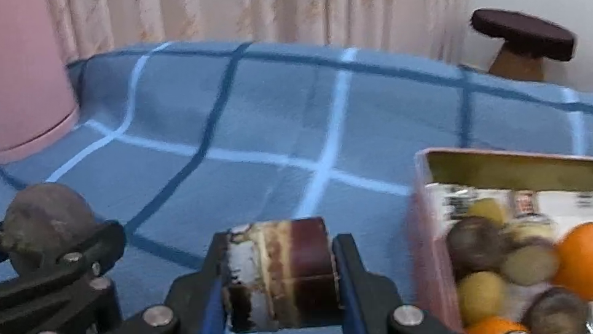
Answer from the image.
Do you know how wide the short layered block is?
0.029 m

How far do you reckon the short layered block at (276, 271) is from the dark stool at (522, 34)?
1.973 m

